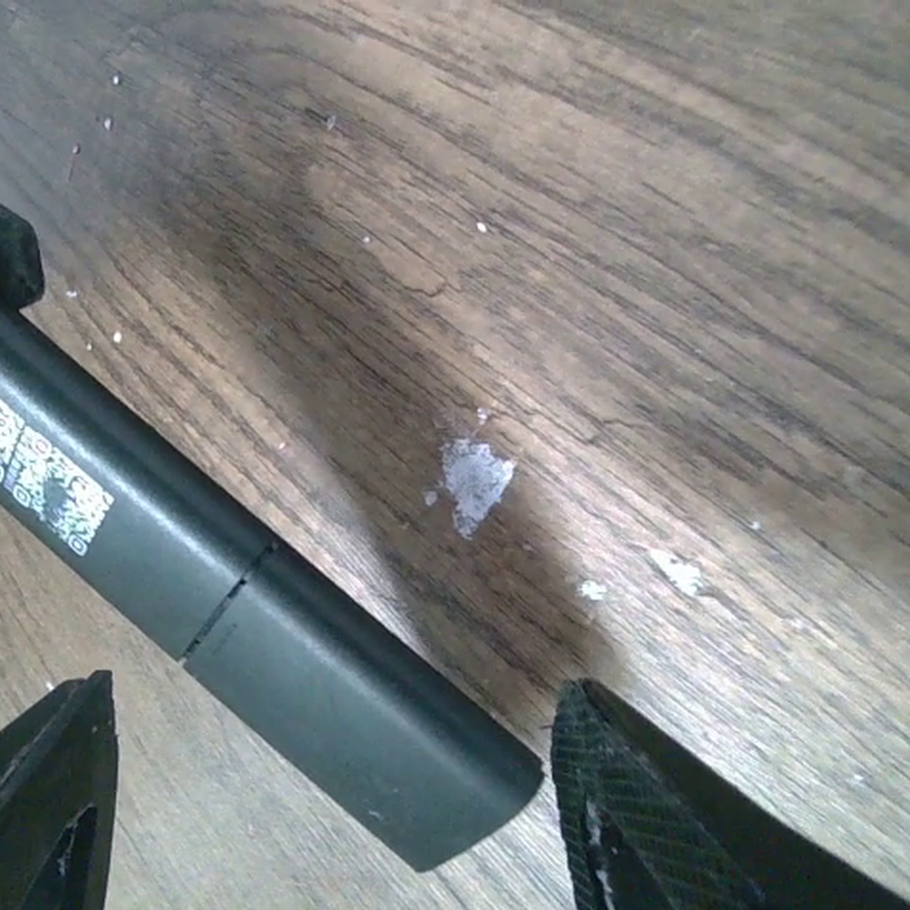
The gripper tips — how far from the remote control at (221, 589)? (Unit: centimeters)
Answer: 4.3 centimeters.
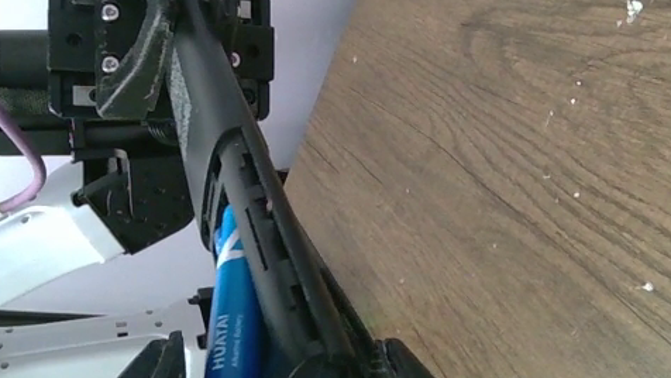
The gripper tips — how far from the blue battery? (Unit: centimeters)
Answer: 1.4 centimeters.
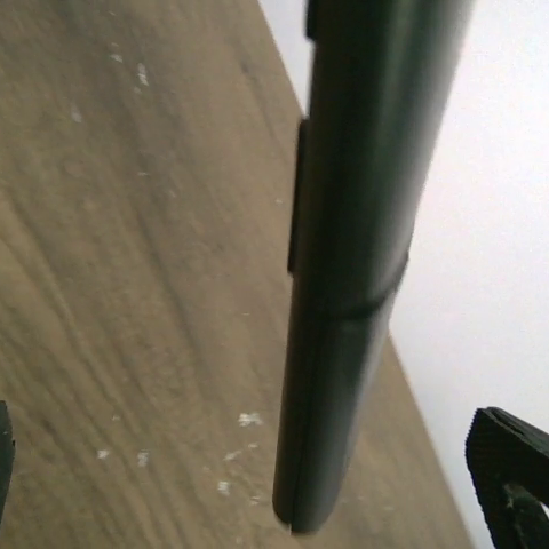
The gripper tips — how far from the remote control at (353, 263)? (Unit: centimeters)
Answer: 5.7 centimeters.
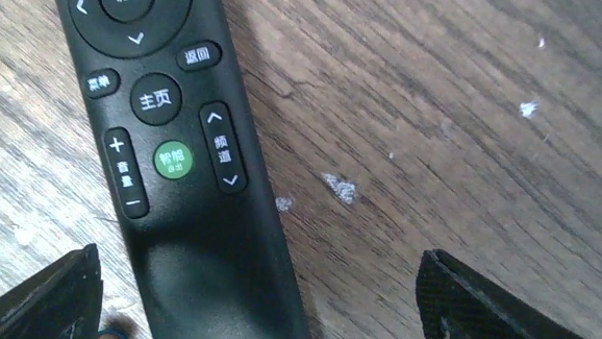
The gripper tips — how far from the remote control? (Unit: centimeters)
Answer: 4.1 centimeters.
